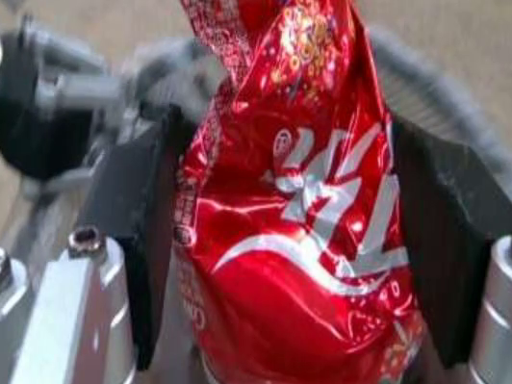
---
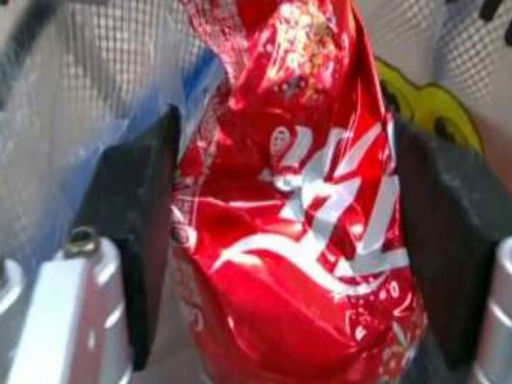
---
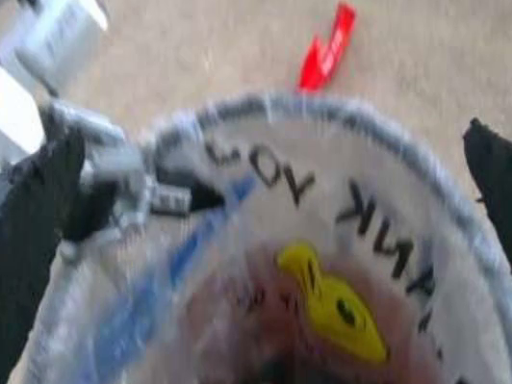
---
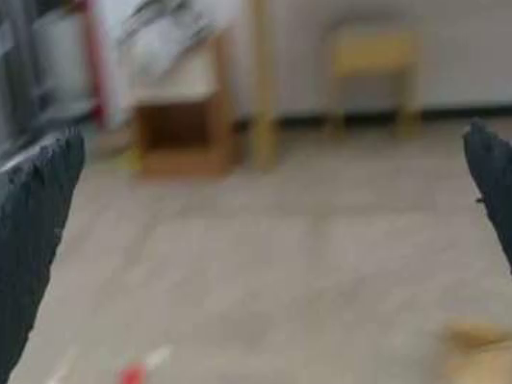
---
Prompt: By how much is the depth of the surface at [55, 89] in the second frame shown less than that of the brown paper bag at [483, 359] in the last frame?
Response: 86.7 cm.

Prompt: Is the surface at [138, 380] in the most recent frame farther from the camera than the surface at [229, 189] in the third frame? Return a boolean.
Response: True

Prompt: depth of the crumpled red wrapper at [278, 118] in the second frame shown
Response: Approx. 10.8 cm.

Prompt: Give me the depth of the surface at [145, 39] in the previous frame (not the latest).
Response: Approx. 97.9 cm.

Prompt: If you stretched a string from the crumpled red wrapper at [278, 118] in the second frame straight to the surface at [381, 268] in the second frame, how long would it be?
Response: Approx. 3.7 cm.

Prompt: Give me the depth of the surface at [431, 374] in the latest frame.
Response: Approx. 109.0 cm.

